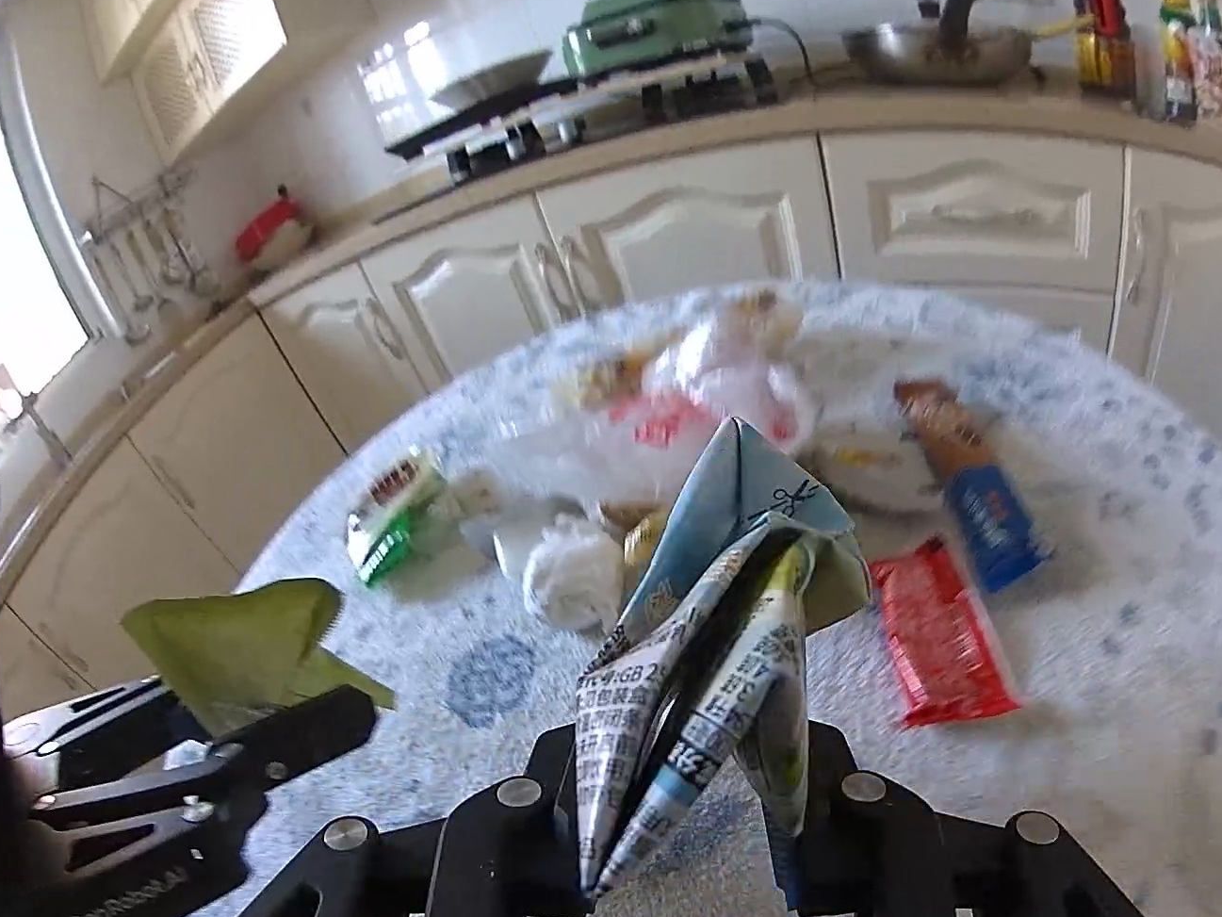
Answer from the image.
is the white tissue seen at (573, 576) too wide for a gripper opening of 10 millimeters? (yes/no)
Yes.
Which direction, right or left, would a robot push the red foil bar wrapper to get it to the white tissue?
Left.
